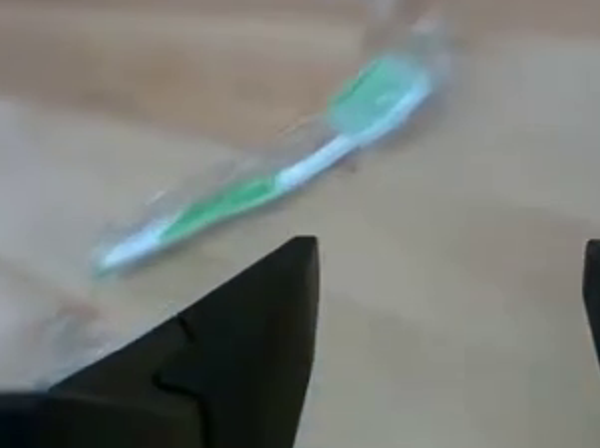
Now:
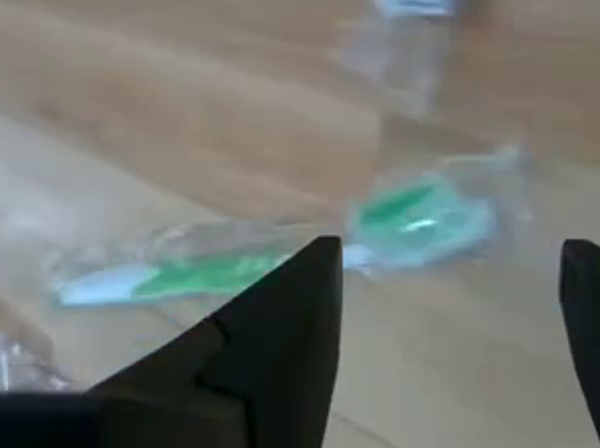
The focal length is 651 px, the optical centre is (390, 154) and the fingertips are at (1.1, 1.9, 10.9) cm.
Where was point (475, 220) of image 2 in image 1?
[421, 80]
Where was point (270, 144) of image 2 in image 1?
[270, 77]
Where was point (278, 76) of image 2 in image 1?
[275, 19]
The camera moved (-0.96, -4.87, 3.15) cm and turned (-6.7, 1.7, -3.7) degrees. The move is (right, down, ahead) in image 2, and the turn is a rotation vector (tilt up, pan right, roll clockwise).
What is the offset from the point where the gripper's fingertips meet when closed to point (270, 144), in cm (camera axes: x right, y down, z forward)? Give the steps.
Match in image 1: (270, 77)
Lens distortion: small
Without the rotation = (270, 77) rotated by (6.7, -1.7, 3.7) degrees = (255, -11)
Shift in y = -11 − 144 = -155 px
Pixels from centre = -11 − 154 = -165 px
Depth = (focal length × move down − pixels from centre × move ahead) / shift = (651 × (-4.87) − (-165) × 3.15) / (-155) = (-3170.37 − (-519.75)) / (-155) = -2650.62 / (-155) = 17.1 cm
Right of the camera = (x − centre x) × depth / focal length = (270 − 390) × 17.1 / 651 = -3.2 cm
Down from the camera = (y − centre y) × depth / focal length = (144 − 154) × 17.1 / 651 = -0.3 cm
From the fingertips = (right, down, depth) − fingertips = (-3.2, -0.3, 17.1) − (1.1, 1.9, 10.9) = (-4.3, -2.2, 6.2) cm
If I closed now, would that point be between the fingertips? no
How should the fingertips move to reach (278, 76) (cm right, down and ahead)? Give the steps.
Match in image 1: (275, 19)
Lens distortion: small
Without the rotation = (275, 19) rotated by (6.7, -1.7, 3.7) degrees = (263, -72)
Shift in y = -72 − 76 = -148 px
Pixels from centre = -72 − 154 = -226 px
Depth = (focal length × move down − pixels from centre × move ahead) / shift = (651 × (-4.87) − (-226) × 3.15) / (-148) = (-3170.37 − (-711.9)) / (-148) = -2458.47 / (-148) = 16.6 cm
Right of the camera = (x − centre x) × depth / focal length = (278 − 390) × 16.6 / 651 = -2.9 cm
Down from the camera = (y − centre y) × depth / focal length = (76 − 154) × 16.6 / 651 = -2.0 cm
From the fingertips = (right, down, depth) − fingertips = (-2.9, -2.0, 16.6) − (1.1, 1.9, 10.9) = (-4.0, -3.9, 5.7) cm
If I closed now, would that point be between the fingertips? no
